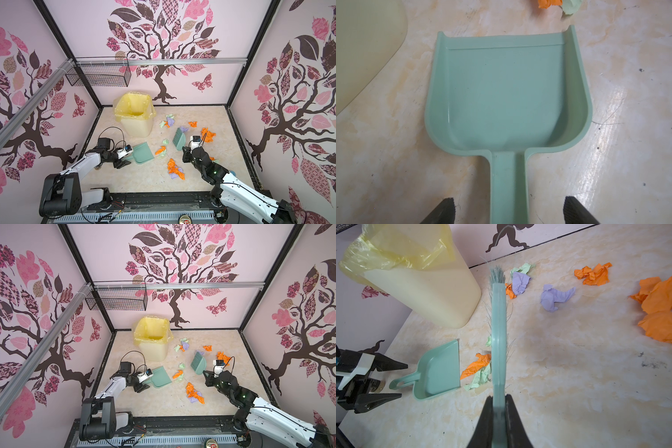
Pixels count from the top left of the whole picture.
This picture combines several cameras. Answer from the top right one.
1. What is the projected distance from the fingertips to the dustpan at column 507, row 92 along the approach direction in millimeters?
91 mm.
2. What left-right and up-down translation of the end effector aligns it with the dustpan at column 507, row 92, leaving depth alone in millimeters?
Right 2 mm, then up 45 mm.
